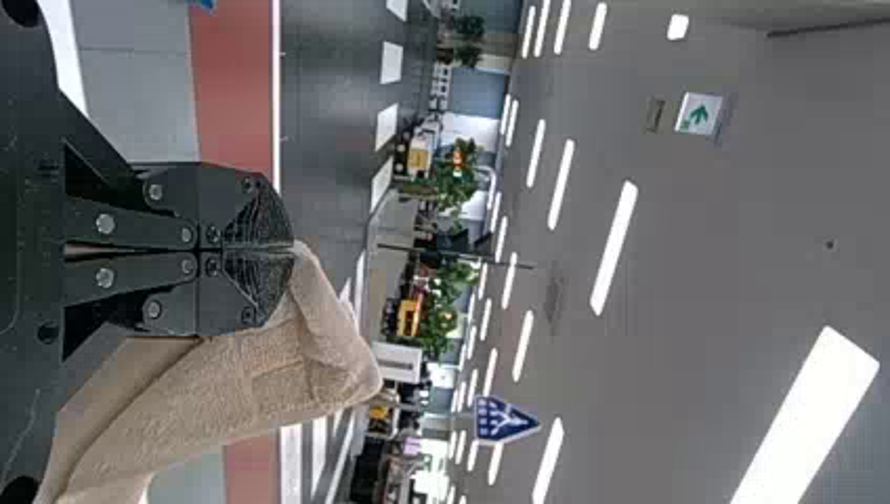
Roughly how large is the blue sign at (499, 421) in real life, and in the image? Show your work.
Physical span ≈ 46.9 cm
Edge pixels: (475, 421), (538, 421)
Span in pixels = 538 − 475 = 63 px
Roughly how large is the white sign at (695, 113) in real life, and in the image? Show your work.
Physical span ≈ 24.7 cm
Edge pixels: (678, 111), (719, 117)
Span in pixels = √((719 − 678)² + (117 − 111)²) = 41 px
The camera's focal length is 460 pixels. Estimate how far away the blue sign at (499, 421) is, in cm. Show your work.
Distance from the camera = focal length × physical span / span in pixels = 460 × 46.9 / 63 = 342.4 cm
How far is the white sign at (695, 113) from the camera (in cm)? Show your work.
Distance from the camera = focal length × physical span / span in pixels = 460 × 24.7 / 41 = 277.1 cm
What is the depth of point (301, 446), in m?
4.522
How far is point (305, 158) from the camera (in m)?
3.467
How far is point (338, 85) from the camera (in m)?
4.122
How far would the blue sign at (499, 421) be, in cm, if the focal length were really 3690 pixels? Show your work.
Distance from the camera = focal length × physical span / span in pixels = 3690 × 46.9 / 63 = 2747.0 cm
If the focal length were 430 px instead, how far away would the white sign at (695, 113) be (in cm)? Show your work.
Distance from the camera = focal length × physical span / span in pixels = 430 × 24.7 / 41 = 259.0 cm
